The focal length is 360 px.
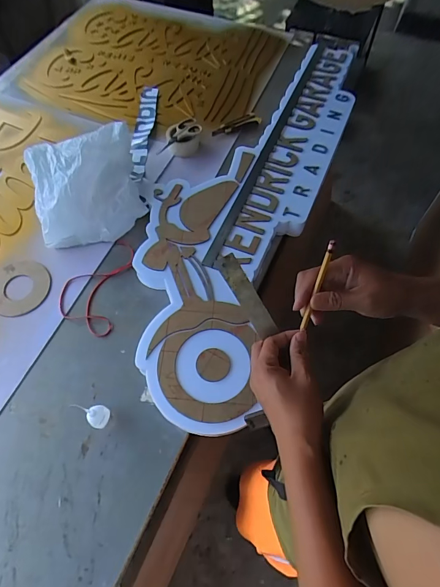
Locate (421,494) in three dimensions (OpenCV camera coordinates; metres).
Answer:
(0.120, 0.120, 0.213)

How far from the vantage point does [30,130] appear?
1190mm

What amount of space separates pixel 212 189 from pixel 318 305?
2.278 feet

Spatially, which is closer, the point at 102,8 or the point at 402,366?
the point at 402,366

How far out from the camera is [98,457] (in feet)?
2.459

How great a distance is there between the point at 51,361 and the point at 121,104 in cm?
94.9

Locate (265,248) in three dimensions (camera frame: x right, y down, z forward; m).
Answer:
(0.119, -0.117, 0.935)

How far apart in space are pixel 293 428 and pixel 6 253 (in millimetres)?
918

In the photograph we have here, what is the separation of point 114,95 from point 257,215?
0.777 m

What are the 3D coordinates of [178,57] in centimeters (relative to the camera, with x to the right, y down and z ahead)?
(-16.7, -93.9, 142.6)

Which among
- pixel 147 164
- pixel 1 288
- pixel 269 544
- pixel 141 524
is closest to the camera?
pixel 269 544

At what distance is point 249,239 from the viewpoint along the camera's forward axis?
3.075 feet

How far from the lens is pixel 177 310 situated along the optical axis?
839 mm

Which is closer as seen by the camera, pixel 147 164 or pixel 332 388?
pixel 147 164

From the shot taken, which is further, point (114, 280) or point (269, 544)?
point (114, 280)

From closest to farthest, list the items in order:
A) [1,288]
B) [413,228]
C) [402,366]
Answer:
[402,366] → [1,288] → [413,228]

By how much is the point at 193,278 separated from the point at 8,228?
1.862 ft

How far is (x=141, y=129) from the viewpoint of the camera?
122.2cm

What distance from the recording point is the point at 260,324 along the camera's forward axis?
1.524 feet

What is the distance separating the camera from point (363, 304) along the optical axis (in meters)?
0.419

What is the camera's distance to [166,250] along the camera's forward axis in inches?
35.95

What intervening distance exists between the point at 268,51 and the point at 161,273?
1291 millimetres

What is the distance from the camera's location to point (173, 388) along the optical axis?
2.469 feet
